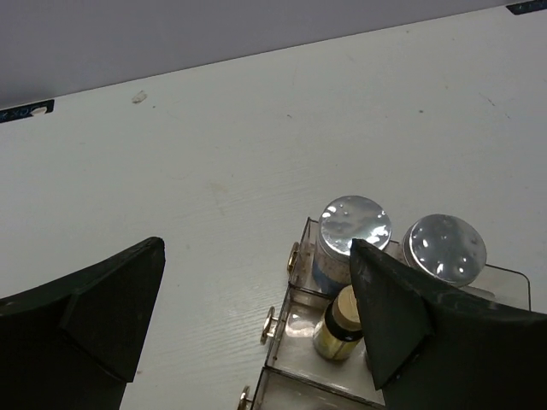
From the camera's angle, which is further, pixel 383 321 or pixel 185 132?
pixel 185 132

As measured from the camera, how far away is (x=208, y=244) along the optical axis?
434mm

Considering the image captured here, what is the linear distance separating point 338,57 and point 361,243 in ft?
1.811

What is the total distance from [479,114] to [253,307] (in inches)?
17.70

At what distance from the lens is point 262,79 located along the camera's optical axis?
1.920 feet

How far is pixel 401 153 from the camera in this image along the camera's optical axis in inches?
19.10

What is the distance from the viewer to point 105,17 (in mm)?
511

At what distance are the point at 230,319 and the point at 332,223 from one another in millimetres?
190

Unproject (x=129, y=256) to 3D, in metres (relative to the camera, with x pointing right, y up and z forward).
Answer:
(-0.049, -0.017, 0.118)

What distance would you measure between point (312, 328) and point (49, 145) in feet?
1.640

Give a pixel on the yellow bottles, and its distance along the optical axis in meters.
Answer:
(342, 320), 0.234 meters

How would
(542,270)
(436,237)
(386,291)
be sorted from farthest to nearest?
(542,270)
(436,237)
(386,291)

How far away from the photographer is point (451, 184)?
454mm

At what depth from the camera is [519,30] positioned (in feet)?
1.981

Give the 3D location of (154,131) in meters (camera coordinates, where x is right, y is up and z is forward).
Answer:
(-0.182, 0.125, 0.541)

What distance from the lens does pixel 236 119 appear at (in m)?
0.542

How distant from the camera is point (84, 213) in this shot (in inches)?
18.63

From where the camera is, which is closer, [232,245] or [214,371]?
[214,371]
